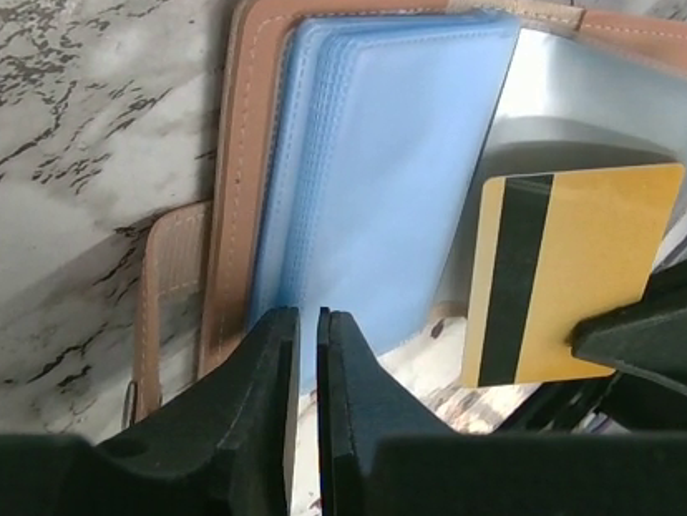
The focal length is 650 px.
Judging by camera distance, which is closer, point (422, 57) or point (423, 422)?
point (423, 422)

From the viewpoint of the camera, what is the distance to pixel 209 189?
0.13m

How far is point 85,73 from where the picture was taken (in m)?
0.10

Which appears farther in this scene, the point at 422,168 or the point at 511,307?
the point at 511,307

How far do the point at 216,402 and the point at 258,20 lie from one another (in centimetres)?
6.3

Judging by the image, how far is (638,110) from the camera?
173 millimetres

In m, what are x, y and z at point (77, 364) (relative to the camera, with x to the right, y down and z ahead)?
(-0.053, 0.021, 0.130)

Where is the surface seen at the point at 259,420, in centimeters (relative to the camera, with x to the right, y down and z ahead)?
(-1.2, 2.4, 9.6)

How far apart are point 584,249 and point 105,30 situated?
0.14 metres

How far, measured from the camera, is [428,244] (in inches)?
6.92

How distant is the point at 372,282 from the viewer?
6.62 inches

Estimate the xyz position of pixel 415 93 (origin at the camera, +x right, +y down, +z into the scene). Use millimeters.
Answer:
(15, -35, 137)

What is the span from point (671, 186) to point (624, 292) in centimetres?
3.9

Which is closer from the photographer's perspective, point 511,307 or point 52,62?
point 52,62

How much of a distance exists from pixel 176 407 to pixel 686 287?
169mm

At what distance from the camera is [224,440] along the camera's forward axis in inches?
3.08

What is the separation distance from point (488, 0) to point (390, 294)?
78 mm

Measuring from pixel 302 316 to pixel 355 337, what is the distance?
38mm

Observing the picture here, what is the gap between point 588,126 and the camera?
17.2 centimetres

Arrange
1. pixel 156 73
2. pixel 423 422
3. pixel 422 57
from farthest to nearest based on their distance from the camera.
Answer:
1. pixel 422 57
2. pixel 156 73
3. pixel 423 422

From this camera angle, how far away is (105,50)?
0.331 ft

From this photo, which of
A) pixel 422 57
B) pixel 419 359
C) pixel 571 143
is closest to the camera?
pixel 422 57

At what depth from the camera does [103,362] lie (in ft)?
0.44
